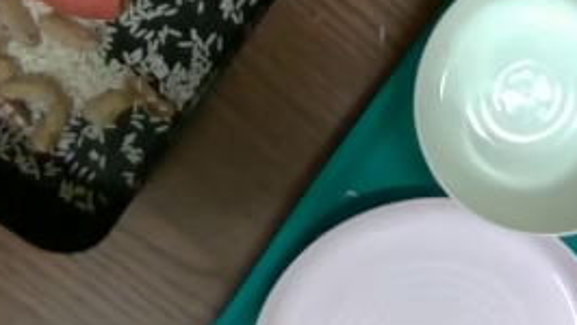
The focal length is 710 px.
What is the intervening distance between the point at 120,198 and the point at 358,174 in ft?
0.391

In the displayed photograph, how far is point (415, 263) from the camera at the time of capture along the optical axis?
350 mm

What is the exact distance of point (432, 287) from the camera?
35.4 cm

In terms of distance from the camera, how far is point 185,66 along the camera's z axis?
346 millimetres

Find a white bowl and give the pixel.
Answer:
(549, 94)

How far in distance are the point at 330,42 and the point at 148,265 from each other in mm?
146

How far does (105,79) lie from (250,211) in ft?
0.308

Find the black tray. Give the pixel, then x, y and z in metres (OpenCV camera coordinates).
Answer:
[228, 7], at (-0.027, -0.072, 0.341)

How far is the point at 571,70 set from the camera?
327 mm

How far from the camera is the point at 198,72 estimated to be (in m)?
0.346

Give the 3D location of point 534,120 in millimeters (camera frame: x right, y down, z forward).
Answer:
(119, -20, 333)

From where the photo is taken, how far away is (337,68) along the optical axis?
346 mm

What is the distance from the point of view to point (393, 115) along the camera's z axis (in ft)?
1.123

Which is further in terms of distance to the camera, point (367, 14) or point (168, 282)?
point (168, 282)

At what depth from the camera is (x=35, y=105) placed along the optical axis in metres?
0.348

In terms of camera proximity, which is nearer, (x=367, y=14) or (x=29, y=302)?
(x=367, y=14)

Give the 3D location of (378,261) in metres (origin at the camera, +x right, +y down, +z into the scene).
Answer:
(0.045, 0.050, 0.349)

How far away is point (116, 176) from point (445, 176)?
0.161m
